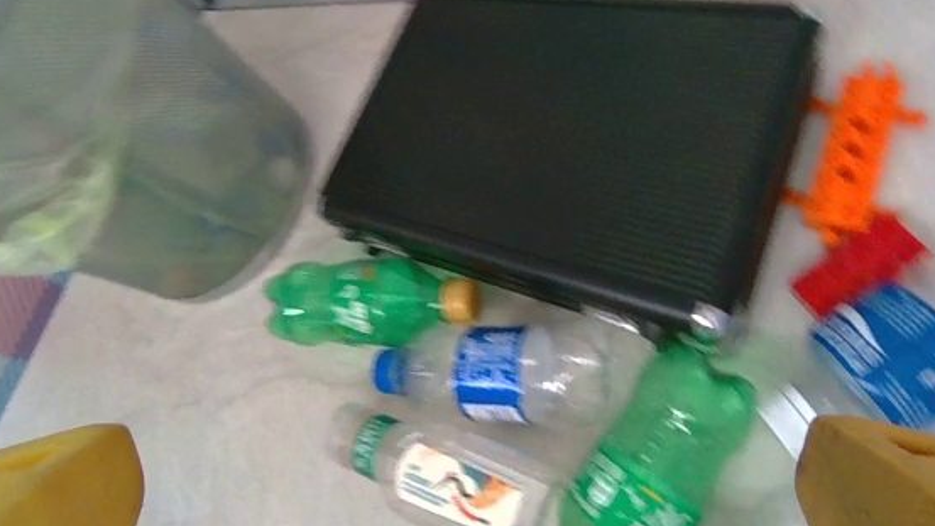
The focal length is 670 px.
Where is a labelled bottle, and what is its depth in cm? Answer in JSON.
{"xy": [369, 301], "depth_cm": 43.6}
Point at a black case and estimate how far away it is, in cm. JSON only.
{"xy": [579, 153], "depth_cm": 40.4}
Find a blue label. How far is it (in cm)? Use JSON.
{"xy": [895, 352], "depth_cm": 29.1}
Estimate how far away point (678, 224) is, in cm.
35.8
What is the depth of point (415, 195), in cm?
44.8
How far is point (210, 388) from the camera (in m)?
0.54
